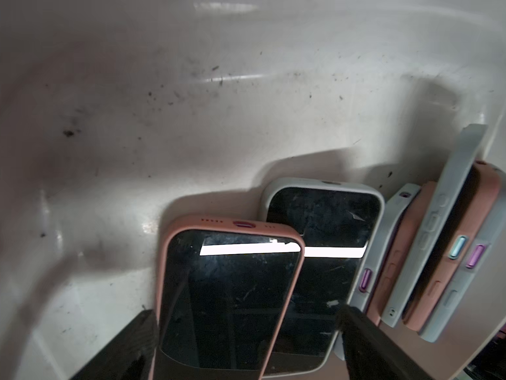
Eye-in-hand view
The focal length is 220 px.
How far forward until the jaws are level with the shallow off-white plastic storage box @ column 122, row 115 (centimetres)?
Around 2.2 centimetres forward.
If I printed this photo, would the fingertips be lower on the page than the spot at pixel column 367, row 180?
Yes.
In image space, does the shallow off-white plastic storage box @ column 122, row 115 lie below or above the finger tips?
In the 2D image, the shallow off-white plastic storage box @ column 122, row 115 is above the finger tips.
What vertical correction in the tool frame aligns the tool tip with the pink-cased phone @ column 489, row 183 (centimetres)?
Nudge it 2.8 centimetres up.
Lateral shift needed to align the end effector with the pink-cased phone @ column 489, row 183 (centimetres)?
About 16.3 centimetres right.
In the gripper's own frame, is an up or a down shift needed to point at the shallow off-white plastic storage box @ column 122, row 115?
Move up.
